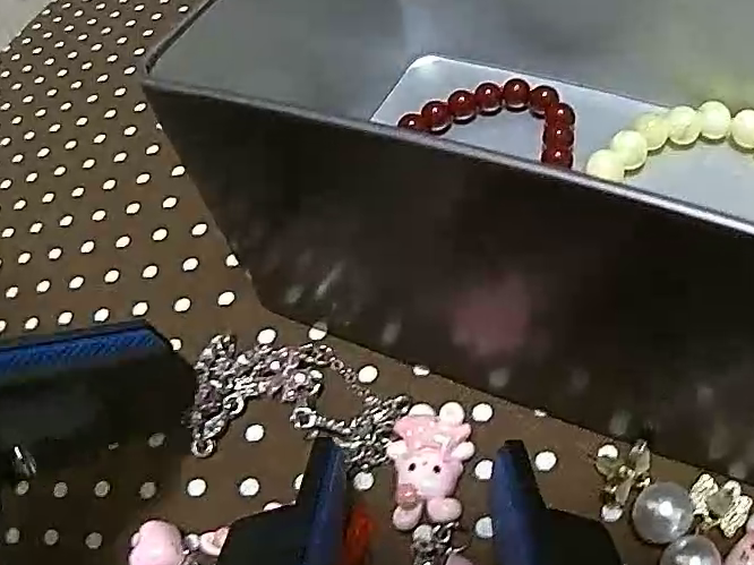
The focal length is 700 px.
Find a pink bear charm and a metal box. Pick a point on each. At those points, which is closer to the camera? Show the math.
Pink bear charm: pixel (431, 446), depth ≈ 13.2 cm
Metal box: pixel (671, 308), depth ≈ 9.0 cm
Depths: 9.0 < 13.2
Closer: metal box
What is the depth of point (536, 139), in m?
0.18
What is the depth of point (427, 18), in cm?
18.8
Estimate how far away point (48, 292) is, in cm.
17.8
